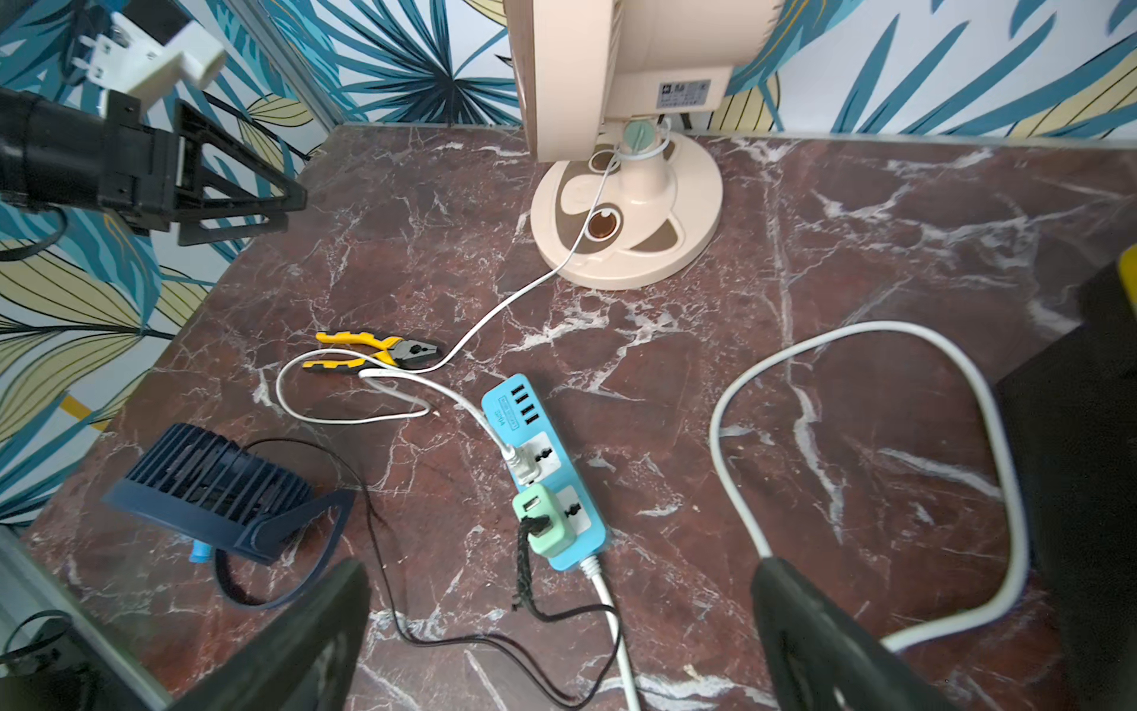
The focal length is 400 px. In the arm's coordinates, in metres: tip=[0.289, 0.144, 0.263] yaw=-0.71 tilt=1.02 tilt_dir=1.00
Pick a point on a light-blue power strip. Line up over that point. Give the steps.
Light-blue power strip: pixel (511, 403)
Where the gripper would land: (634, 597)
Offset right in the picture ≈ -0.098 m
Offset up in the picture ≈ 0.143 m
Picture right, in the arm's axes = (cos(yaw), sin(yaw)) = (cos(-0.71), sin(-0.71)) = (0.758, -0.652)
Picture up, in the arm's axes = (-sin(yaw), cos(yaw)) = (0.652, 0.758)
Move = offset right · picture right + offset up · picture up = -0.098 · (0.758, -0.652) + 0.143 · (0.652, 0.758) = (0.019, 0.172) m
Goal = tip + move = (0.289, 0.144) + (0.019, 0.172) = (0.308, 0.316) m
Distance to move = √(0.019² + 0.172²) = 0.173 m
Lined up already (within 0.02 m)? 0.173 ≥ 0.02, so no
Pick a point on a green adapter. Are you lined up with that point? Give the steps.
Green adapter: pixel (535, 502)
Where the gripper would land: (634, 597)
Offset right in the picture ≈ -0.058 m
Offset up in the picture ≈ 0.052 m
Picture right, in the arm's axes = (cos(yaw), sin(yaw)) = (cos(-0.71), sin(-0.71)) = (0.758, -0.652)
Picture up, in the arm's axes = (-sin(yaw), cos(yaw)) = (0.652, 0.758)
Move = offset right · picture right + offset up · picture up = -0.058 · (0.758, -0.652) + 0.052 · (0.652, 0.758) = (-0.010, 0.077) m
Goal = tip + move = (0.289, 0.144) + (-0.010, 0.077) = (0.279, 0.221) m
Distance to move = √((-0.010)² + 0.077²) = 0.078 m
Lined up (within 0.02 m)? 0.078 ≥ 0.02, so no
